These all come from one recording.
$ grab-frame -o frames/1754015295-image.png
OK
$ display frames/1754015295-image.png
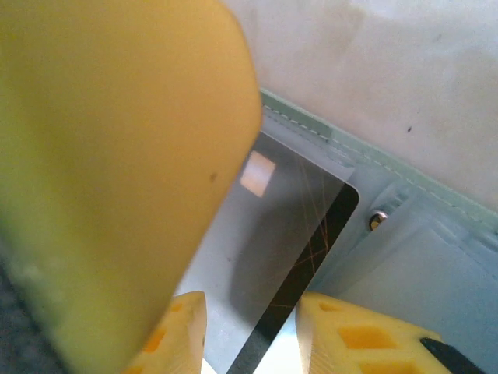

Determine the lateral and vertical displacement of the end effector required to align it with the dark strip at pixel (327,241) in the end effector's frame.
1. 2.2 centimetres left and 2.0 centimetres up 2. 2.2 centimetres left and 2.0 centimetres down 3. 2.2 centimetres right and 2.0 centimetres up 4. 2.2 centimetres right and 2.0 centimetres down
3
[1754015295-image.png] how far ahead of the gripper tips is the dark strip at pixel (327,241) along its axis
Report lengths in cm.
0.5 centimetres
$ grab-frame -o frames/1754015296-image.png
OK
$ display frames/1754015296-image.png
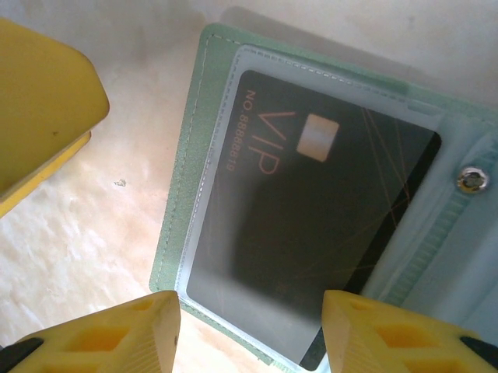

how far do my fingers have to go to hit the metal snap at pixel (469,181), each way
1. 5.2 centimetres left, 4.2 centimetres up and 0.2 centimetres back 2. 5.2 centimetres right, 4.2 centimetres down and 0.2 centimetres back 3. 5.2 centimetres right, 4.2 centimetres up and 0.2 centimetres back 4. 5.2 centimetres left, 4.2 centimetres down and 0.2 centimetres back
3
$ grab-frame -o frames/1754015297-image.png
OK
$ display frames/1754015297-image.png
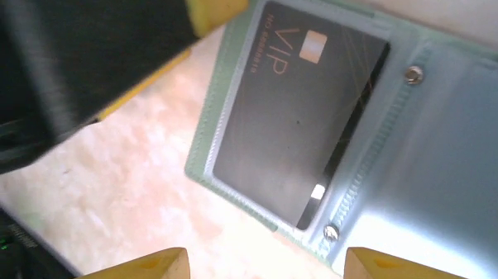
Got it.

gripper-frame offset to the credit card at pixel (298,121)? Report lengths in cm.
1.4 centimetres right, 1.8 centimetres up and 6.5 centimetres forward
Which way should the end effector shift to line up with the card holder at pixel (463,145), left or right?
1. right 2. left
1
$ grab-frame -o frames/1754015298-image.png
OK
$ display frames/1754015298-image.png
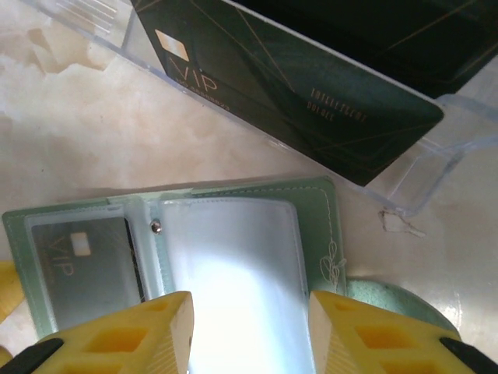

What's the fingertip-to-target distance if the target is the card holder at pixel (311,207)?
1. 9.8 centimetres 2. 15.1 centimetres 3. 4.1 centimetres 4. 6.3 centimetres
3
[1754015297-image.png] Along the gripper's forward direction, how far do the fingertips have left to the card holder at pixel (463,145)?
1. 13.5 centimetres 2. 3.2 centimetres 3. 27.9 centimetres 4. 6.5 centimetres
2
